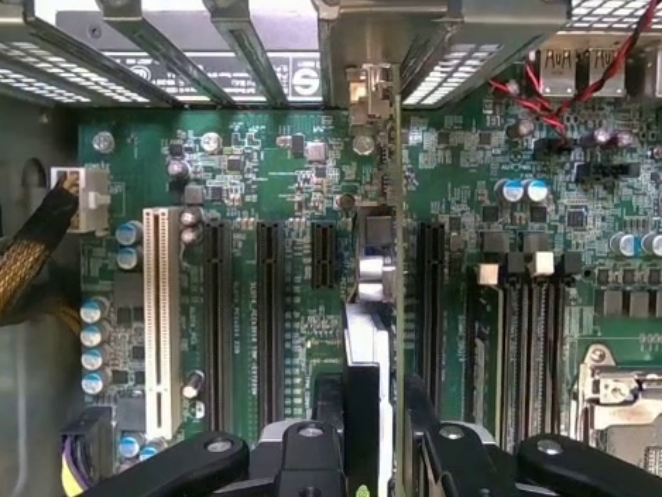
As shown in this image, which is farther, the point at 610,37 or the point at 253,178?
the point at 253,178

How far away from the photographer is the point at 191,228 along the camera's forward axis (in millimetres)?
209

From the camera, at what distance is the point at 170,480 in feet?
0.311

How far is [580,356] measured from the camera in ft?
0.724

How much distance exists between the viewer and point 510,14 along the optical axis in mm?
102

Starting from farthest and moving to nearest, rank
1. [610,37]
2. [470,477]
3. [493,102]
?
[493,102], [610,37], [470,477]

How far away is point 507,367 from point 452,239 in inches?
2.15

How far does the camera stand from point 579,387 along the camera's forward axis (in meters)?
0.220

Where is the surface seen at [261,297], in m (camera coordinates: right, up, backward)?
(-0.026, -0.018, -0.214)

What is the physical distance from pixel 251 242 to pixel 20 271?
85 millimetres

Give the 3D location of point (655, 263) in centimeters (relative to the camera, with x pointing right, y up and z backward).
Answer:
(12.7, -0.6, -21.7)

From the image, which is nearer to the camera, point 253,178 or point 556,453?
point 556,453

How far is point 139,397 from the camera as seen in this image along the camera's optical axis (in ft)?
0.704

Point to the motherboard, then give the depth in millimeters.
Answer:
[555,178], 212 millimeters

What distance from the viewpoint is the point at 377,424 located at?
143 millimetres

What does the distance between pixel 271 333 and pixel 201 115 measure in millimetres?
87

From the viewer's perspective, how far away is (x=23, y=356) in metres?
0.191

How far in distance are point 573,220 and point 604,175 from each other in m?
0.020
